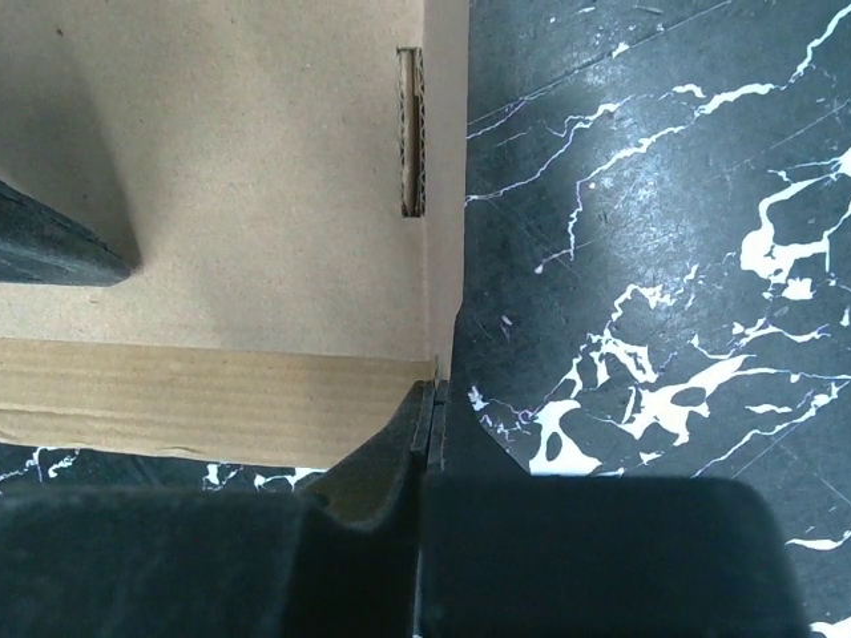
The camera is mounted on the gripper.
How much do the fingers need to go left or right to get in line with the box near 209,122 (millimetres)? 41 millimetres to the left.
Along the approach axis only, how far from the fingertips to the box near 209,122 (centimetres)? 1.9 centimetres from the fingertips.
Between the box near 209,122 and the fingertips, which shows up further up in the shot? In the shot, the box near 209,122 appears further up.
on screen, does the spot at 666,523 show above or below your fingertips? In the image, the spot at 666,523 is below the fingertips.
